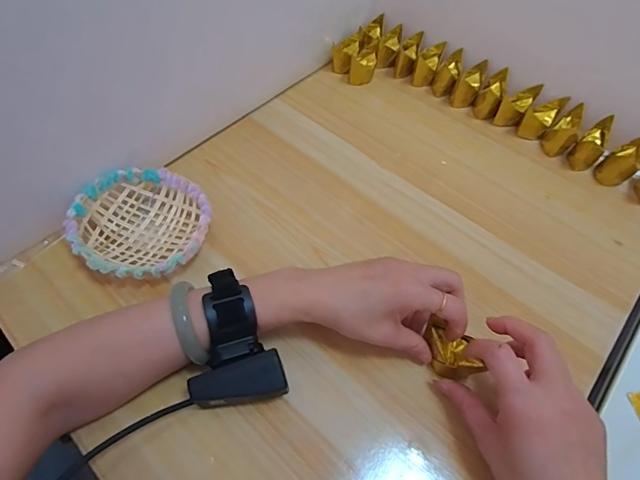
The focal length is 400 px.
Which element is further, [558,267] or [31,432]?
[558,267]

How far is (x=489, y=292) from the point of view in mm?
388

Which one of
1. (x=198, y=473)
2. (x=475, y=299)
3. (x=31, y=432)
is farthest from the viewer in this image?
(x=475, y=299)

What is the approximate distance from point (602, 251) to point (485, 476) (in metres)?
0.263

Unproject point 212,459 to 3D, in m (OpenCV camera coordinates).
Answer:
(-0.079, 0.160, 0.284)

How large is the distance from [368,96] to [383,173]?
0.494ft

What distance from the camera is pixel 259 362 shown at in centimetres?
29.2

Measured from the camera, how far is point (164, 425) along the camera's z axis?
0.297 meters

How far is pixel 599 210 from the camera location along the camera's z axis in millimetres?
465

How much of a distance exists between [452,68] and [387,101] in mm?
101

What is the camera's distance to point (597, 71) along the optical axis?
0.519 m

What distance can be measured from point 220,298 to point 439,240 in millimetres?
241

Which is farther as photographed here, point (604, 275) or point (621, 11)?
point (621, 11)

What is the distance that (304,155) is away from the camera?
0.466 m

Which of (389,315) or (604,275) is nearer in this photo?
(389,315)

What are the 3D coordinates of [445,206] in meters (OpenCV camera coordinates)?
(0.137, -0.037, 0.444)

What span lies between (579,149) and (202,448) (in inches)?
19.94

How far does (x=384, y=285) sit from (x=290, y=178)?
0.661 ft

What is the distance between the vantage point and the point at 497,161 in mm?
490

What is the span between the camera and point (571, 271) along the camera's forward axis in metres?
0.405

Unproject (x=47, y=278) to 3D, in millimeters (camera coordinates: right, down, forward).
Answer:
(-256, 36, 355)

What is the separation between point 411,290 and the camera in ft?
0.961

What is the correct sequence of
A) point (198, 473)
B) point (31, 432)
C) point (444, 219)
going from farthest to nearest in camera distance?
point (444, 219) > point (198, 473) > point (31, 432)
